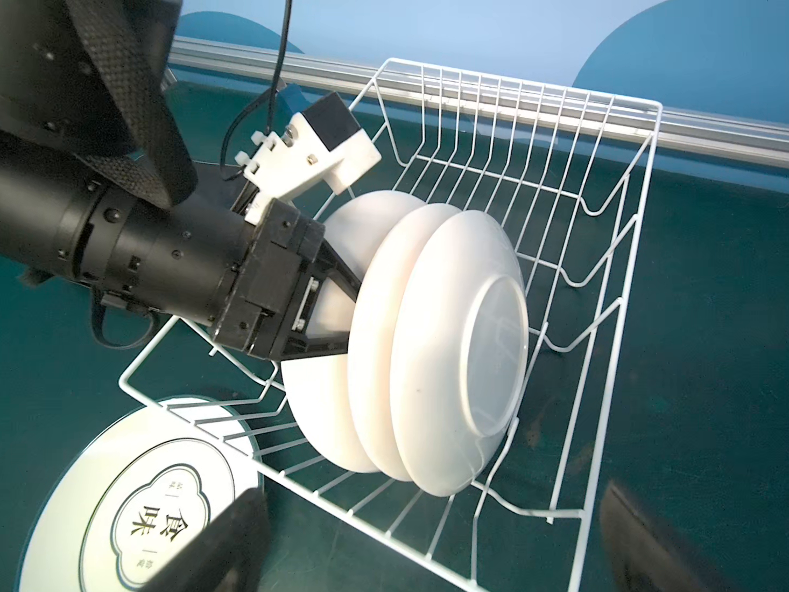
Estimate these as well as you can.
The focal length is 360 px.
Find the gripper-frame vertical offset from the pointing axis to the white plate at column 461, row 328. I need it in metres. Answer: 0.033m down
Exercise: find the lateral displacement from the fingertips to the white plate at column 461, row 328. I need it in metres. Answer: 0.024m to the right
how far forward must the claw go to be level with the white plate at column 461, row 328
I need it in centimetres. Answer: 13.3cm
